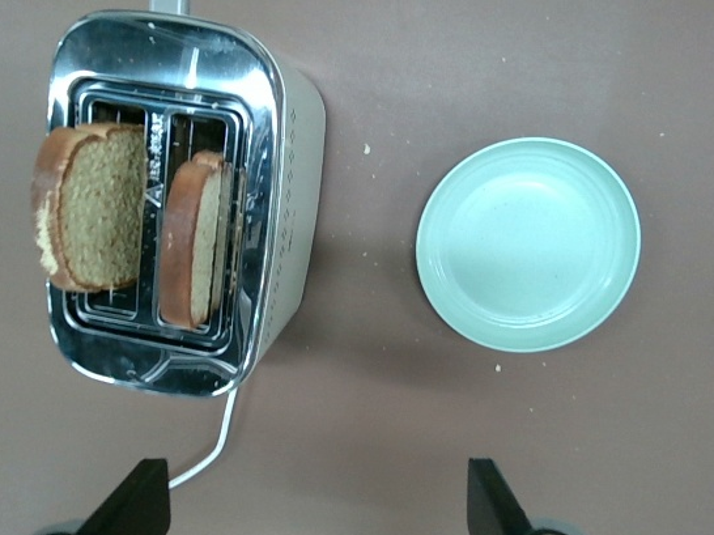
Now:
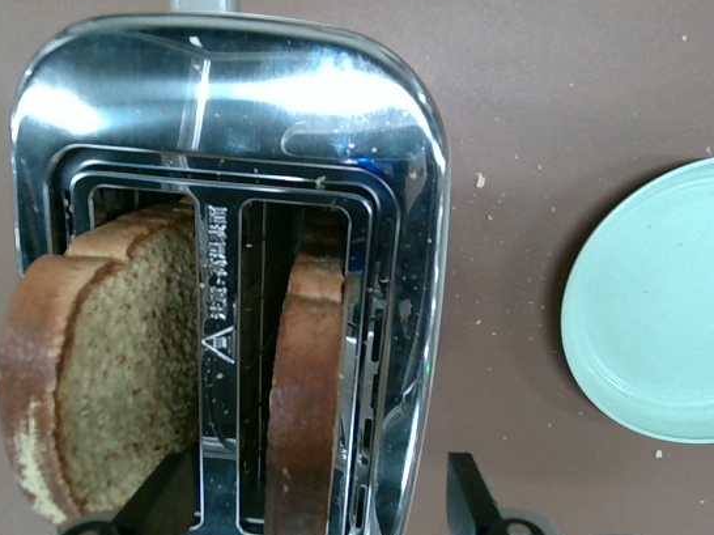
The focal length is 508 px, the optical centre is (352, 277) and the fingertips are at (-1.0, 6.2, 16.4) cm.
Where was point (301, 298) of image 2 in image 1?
[195, 163]
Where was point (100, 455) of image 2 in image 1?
[79, 240]
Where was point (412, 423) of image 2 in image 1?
[263, 255]
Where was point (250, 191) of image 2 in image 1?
[177, 108]
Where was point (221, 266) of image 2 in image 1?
[158, 148]
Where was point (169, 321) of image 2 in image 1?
[129, 187]
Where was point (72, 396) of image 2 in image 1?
[68, 196]
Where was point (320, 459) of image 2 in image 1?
[188, 232]
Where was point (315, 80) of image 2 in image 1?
[210, 50]
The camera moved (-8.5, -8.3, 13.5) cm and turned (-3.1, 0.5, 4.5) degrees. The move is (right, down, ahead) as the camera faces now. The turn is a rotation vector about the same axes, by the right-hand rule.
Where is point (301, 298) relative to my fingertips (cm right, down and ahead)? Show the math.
Same point in image 1: (195, 163)
Lens distortion: small
With the camera's turn undone = (195, 163) rotated by (3.1, -0.5, -4.5) degrees = (178, 147)
Parallax in y = 147 - 298 = -151 px
Pixels from centre = 147 - 277 = -130 px
Depth = (focal length × move down - pixels from centre × move ahead) / parallax = (508 × (-8.3) - (-130) × 13.5) / (-151) = (-4216.4 - (-1755)) / (-151) = -2461.4 / (-151) = 16.3 cm
Right of the camera = (x - centre x) × depth / focal length = (301 - 352) × 16.3 / 508 = -1.6 cm
Down from the camera = (y - centre y) × depth / focal length = (298 - 277) × 16.3 / 508 = 0.7 cm
From the fingertips = (right, down, depth) - fingertips = (-1.6, 0.7, 16.3) - (-1.0, 6.2, 16.4) = (-0.6, -5.5, -0.1) cm
Between the fingers? no
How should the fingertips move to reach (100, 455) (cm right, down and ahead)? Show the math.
Same point in image 1: (79, 240)
Lens distortion: small
With the camera's turn undone = (79, 240) rotated by (3.1, -0.5, -4.5) degrees = (69, 234)
Parallax in y = 234 - 455 = -221 px
Pixels from centre = 234 - 277 = -43 px
Depth = (focal length × move down - pixels from centre × move ahead) / parallax = (508 × (-8.3) - (-43) × 13.5) / (-221) = (-4216.4 - (-580.5)) / (-221) = -3635.9 / (-221) = 16.5 cm
Right of the camera ≈ -8.3 cm
Down from the camera ≈ 5.9 cm
From the fingertips = (right, down, depth) - fingertips = (-8.3, 5.9, 16.5) - (-1.0, 6.2, 16.4) = (-7.3, -0.3, 0.1) cm
Between the fingers? no
